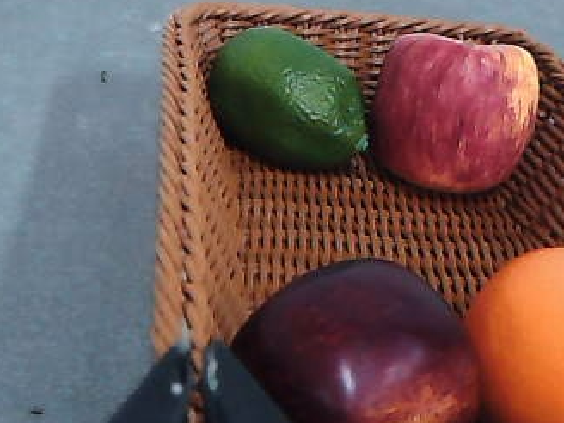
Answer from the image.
> Teleop here, how wide is the red apple at (454, 102) so I can set the jaws? I need it in centimetres. Tell me briefly.
Approximately 6.9 cm.
> How distant is the red apple at (454, 102) from the wicker basket at (245, 224)? I need it in centimetres. Tell me briefly.
~10.2 cm
